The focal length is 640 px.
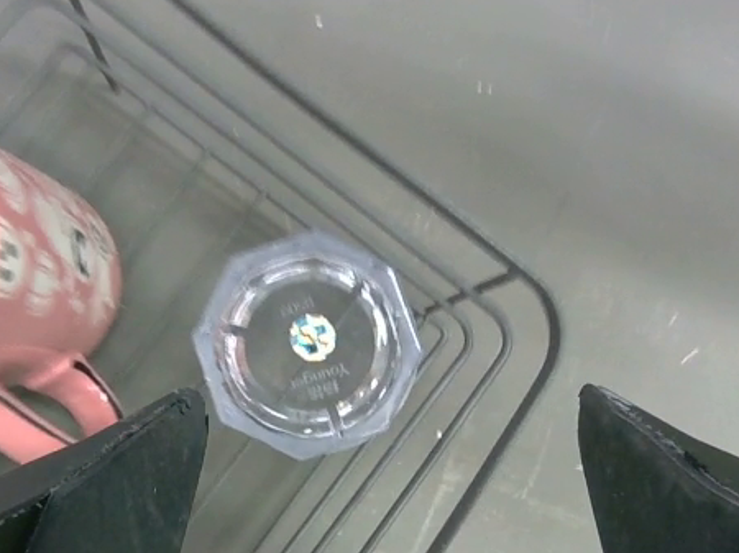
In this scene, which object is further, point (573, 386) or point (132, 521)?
point (573, 386)

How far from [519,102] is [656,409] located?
16.6 centimetres

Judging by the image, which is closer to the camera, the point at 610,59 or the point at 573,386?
the point at 573,386

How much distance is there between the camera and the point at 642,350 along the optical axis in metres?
0.312

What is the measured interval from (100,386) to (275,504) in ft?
0.307

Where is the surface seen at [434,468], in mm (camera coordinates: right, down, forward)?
(31, 91, 297)

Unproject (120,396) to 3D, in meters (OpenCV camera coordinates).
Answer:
(-0.112, 0.054, 0.288)

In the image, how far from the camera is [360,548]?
0.949 ft

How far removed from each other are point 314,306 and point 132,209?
0.487 feet

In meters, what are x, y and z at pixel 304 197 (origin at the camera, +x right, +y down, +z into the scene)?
(-0.030, -0.037, 0.307)

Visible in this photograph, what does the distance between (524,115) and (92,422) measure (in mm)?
243

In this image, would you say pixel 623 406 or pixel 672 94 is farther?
pixel 672 94

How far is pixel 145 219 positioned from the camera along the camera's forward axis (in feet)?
0.982

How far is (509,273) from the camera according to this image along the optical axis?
1.022 feet

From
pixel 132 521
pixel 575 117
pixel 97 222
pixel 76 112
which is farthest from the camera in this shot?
pixel 575 117

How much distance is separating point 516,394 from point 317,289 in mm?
152

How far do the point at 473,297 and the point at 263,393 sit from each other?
0.491 feet

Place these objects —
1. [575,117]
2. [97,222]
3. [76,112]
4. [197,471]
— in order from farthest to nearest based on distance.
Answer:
1. [575,117]
2. [76,112]
3. [97,222]
4. [197,471]

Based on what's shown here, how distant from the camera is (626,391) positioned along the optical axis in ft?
1.013

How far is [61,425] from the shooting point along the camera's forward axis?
0.283m

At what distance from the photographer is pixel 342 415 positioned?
0.188 meters

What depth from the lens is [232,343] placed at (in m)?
0.185

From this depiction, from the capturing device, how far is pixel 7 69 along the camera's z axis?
0.302m
